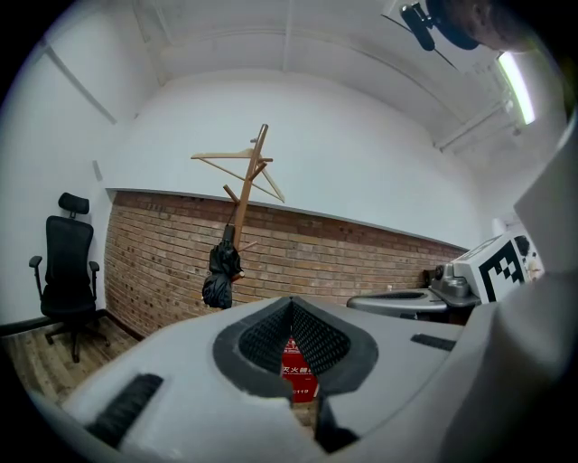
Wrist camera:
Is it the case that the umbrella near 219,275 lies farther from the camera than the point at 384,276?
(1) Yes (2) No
2
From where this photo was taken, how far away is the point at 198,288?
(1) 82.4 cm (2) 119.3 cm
1
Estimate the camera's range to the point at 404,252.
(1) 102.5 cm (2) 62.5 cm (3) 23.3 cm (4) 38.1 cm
1
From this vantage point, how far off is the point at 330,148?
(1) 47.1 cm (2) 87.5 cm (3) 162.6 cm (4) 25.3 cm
2
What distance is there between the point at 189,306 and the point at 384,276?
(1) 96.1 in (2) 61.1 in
2
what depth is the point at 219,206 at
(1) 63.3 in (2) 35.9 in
2
